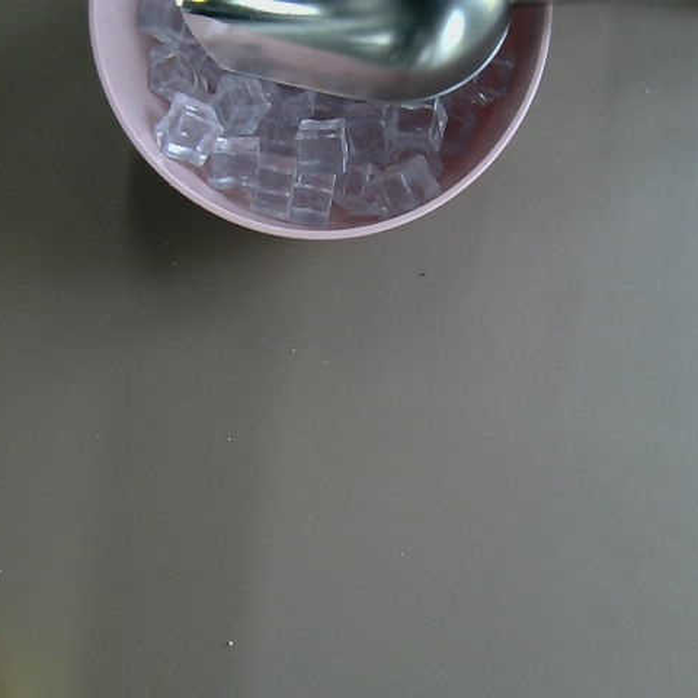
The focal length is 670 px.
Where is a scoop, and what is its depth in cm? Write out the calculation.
Position in the image: (358, 50)
Endpoints: (207, 50), (496, 50)
Span in pixels = 496 - 207 = 289 px
Actual span: about 13.2 cm
Depth = focal length * actual span / span in pixels = 670 * 13.2 / 289 = 30.6 cm
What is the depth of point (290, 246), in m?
0.385
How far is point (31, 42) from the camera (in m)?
0.387
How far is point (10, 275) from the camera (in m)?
0.387
